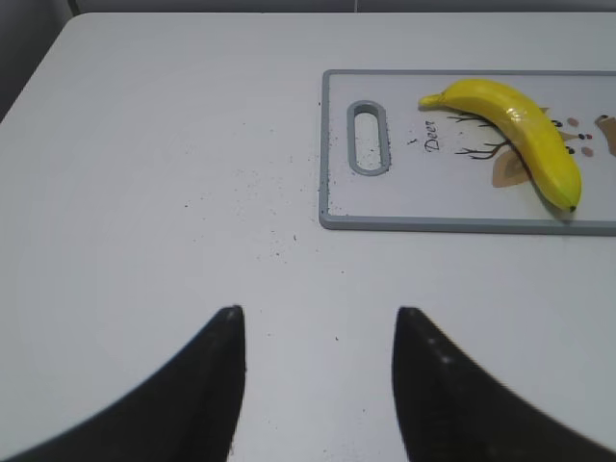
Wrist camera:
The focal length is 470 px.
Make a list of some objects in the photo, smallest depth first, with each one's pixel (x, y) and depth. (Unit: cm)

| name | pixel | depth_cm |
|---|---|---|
| yellow banana | [552, 169] | 39.4 |
| gray cutting board | [388, 164] | 44.8 |

